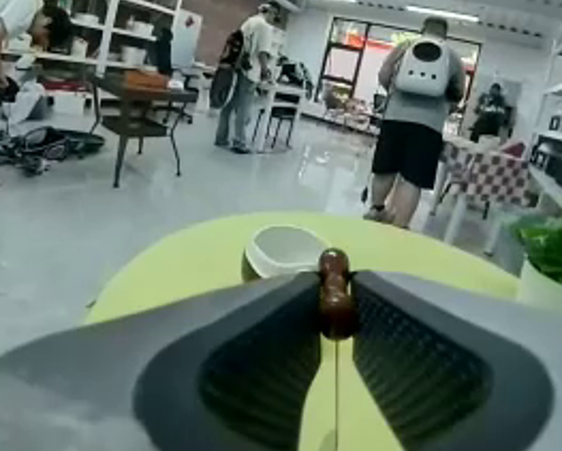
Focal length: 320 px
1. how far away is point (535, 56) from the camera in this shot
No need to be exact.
About 3.24 meters.
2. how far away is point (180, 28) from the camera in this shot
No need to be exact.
About 3.62 meters.
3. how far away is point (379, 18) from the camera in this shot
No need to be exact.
About 3.74 meters.
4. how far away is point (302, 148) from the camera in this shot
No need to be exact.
About 3.85 meters.
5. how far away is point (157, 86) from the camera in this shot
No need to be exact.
About 1.98 meters.
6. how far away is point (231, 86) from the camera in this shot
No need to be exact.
About 2.92 meters.
